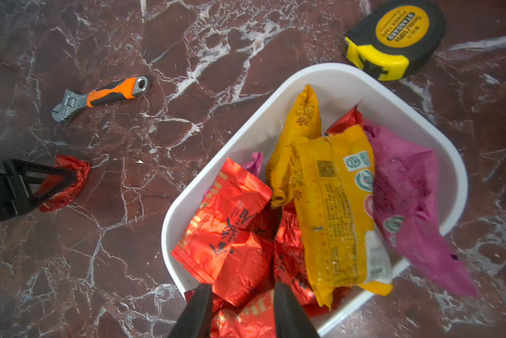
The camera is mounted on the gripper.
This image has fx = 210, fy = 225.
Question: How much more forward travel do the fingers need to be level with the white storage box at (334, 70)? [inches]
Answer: Around 5.4 inches to go.

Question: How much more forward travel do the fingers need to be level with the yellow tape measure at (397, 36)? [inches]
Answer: Around 6.6 inches to go.

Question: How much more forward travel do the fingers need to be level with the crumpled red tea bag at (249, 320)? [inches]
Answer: Around 1.1 inches to go.

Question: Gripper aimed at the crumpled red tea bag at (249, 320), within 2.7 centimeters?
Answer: no

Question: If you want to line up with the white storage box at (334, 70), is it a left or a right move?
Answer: Right for the white storage box at (334, 70).

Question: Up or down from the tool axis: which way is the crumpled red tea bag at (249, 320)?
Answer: The gripper should go down.

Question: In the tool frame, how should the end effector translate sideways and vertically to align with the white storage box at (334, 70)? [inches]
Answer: Shift 3.1 inches right and 3.3 inches up.

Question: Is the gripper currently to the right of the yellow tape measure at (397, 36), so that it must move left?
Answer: no

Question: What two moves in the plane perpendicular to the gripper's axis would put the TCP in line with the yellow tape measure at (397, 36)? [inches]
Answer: You'd move 5.7 inches right and 4.4 inches up.

